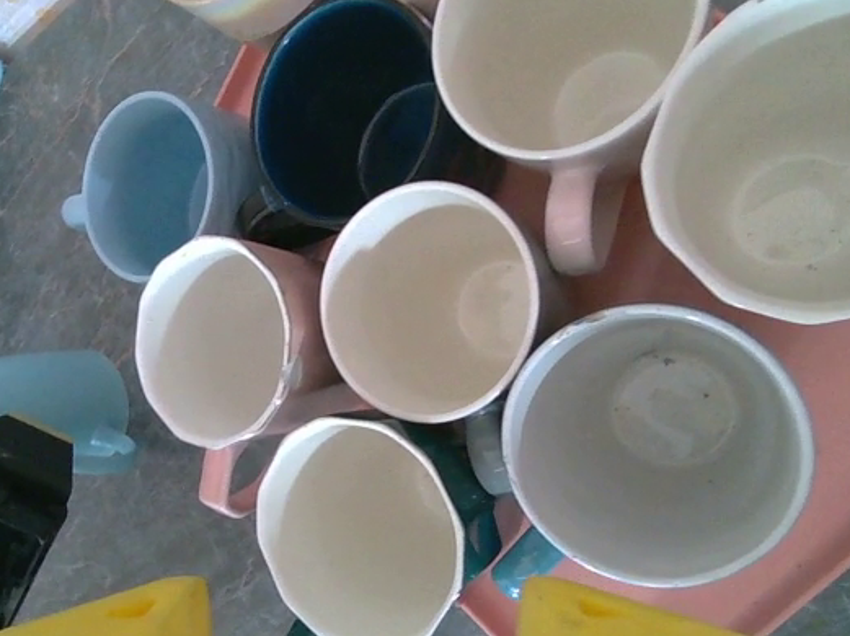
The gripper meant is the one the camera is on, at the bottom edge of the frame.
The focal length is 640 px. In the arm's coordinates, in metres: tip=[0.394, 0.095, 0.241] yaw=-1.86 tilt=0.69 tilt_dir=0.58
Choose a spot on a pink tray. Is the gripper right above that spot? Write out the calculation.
Pink tray: at (832, 359)
Spot straight below the gripper: (627, 434)
Error right in the image ≈ 0.073 m
Error up in the image ≈ 0.034 m
Image right, in the arm's axes = (cos(yaw), sin(yaw)) = (cos(-1.86), sin(-1.86)) = (-0.285, -0.958)
Image up, in the arm's axes = (-sin(yaw), cos(yaw)) = (0.958, -0.285)
Move = error right · image right + error up · image up = 0.073 · (-0.285, -0.958) + 0.034 · (0.958, -0.285) = (0.012, -0.080) m
Target = tip + move = (0.394, 0.095) + (0.012, -0.080) = (0.406, 0.015) m
Length of the move = √(0.012² + (-0.080)²) = 0.081 m
Lined up (within 0.02 m)? 0.081 ≥ 0.02, so no
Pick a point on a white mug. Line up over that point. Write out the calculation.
White mug: at (759, 167)
Spot straight below the gripper: (627, 434)
Error right in the image ≈ 0.048 m
Error up in the image ≈ 0.105 m
Image right, in the arm's axes = (cos(yaw), sin(yaw)) = (cos(-1.86), sin(-1.86)) = (-0.285, -0.958)
Image up, in the arm's axes = (-sin(yaw), cos(yaw)) = (0.958, -0.285)
Move = error right · image right + error up · image up = 0.048 · (-0.285, -0.958) + 0.105 · (0.958, -0.285) = (0.087, -0.076) m
Target = tip + move = (0.394, 0.095) + (0.087, -0.076) = (0.481, 0.019) m
Length of the move = √(0.087² + (-0.076)²) = 0.116 m
Lined up before the move (within 0.02 m)? 0.116 ≥ 0.02, so no
